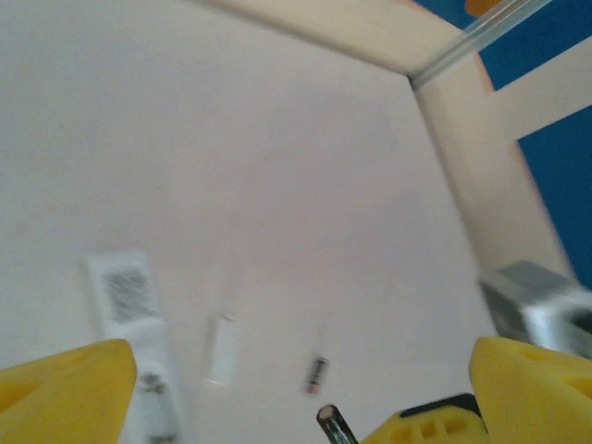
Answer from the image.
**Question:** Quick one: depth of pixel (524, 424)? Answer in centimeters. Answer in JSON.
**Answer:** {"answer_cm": 7.3}

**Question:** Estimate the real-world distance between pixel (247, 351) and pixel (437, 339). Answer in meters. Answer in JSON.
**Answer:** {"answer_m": 0.336}

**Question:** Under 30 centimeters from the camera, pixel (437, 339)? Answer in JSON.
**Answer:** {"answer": false}

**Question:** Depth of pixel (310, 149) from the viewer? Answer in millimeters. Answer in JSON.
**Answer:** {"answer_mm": 523}

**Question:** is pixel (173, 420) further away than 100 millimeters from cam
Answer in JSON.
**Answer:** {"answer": true}

